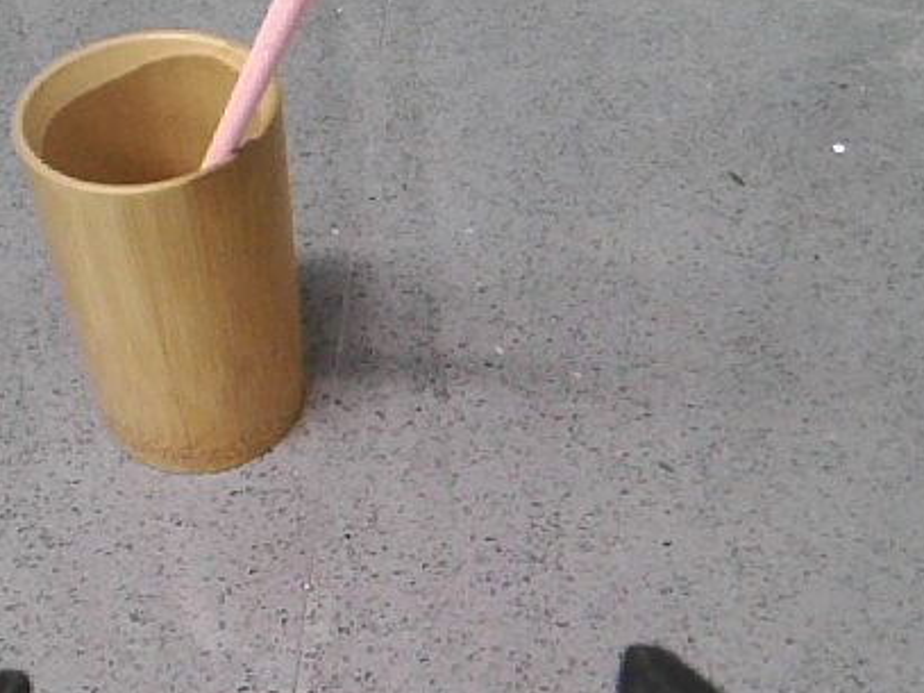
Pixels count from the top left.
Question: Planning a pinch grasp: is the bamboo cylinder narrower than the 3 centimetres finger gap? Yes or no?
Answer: no

